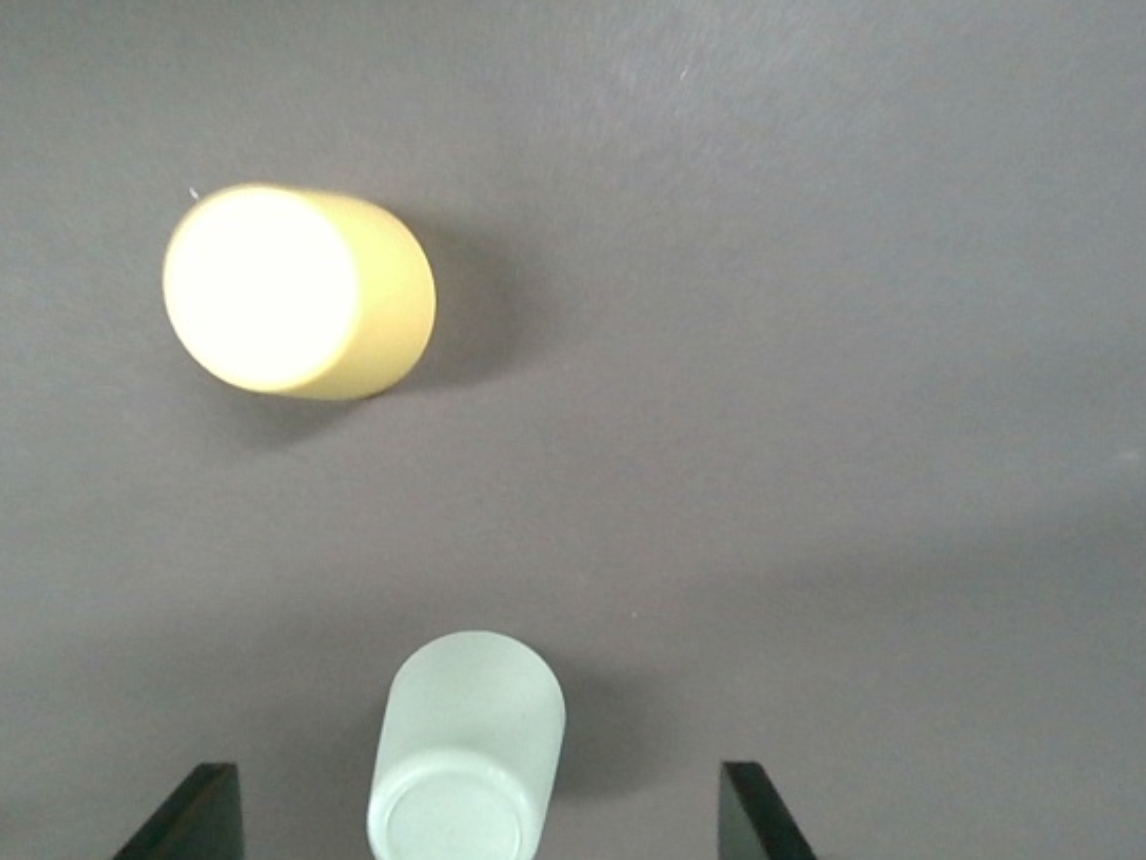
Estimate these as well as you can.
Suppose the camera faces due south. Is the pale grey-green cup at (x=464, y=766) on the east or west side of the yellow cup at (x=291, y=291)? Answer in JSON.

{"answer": "west"}

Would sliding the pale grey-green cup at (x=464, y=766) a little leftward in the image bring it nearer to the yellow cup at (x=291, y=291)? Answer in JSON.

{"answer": "yes"}

